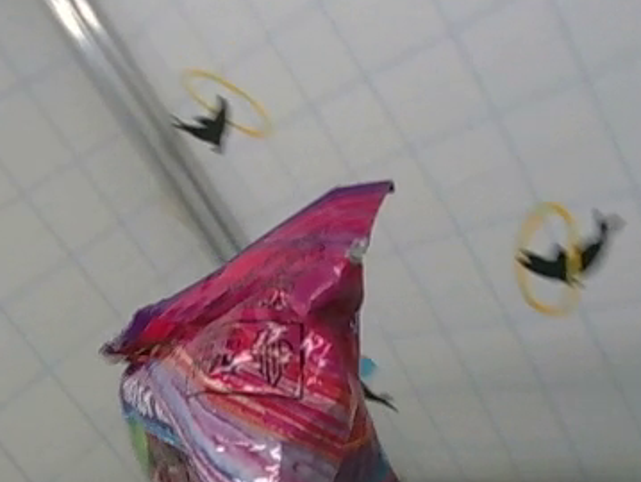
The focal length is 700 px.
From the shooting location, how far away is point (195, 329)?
9.3 centimetres

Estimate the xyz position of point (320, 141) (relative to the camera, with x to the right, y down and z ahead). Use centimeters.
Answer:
(-0.2, -9.1, 66.6)

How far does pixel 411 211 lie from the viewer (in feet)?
2.146

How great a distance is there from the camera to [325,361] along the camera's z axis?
3.14 inches

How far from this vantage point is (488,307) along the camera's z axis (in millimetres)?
664

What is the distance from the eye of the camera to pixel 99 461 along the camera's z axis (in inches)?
25.42

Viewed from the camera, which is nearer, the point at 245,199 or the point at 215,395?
the point at 215,395

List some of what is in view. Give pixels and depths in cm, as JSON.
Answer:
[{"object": "packet", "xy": [272, 391], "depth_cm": 7.9}]

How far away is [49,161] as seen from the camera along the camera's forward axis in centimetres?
68.1

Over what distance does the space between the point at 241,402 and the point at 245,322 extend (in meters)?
0.011

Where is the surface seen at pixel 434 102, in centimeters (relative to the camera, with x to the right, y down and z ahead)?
(9.0, -11.0, 58.5)

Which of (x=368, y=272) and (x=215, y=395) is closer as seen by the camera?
(x=215, y=395)

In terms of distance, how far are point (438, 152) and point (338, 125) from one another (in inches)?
3.80

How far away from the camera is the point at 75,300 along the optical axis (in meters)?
0.668

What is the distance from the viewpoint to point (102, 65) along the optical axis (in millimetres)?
725

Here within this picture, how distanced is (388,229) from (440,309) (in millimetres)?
96

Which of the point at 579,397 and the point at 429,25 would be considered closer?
the point at 429,25

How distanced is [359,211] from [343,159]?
1.871 feet
